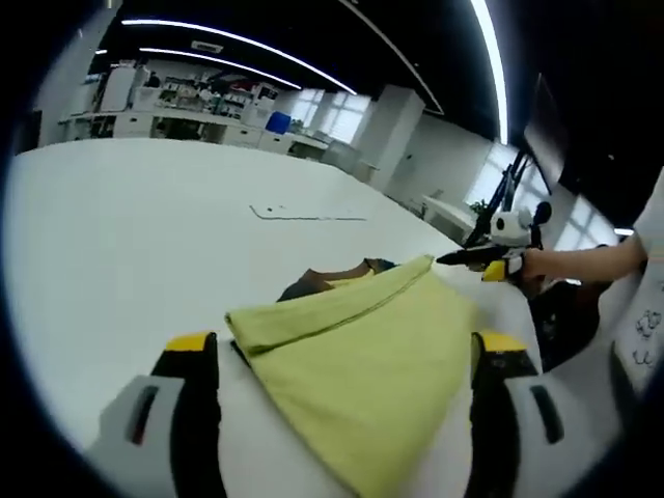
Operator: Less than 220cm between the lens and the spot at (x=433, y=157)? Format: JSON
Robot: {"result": false}
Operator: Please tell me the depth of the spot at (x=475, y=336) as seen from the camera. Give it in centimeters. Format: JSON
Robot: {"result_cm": 9.4}
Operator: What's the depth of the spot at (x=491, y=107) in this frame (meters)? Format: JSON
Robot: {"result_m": 2.870}
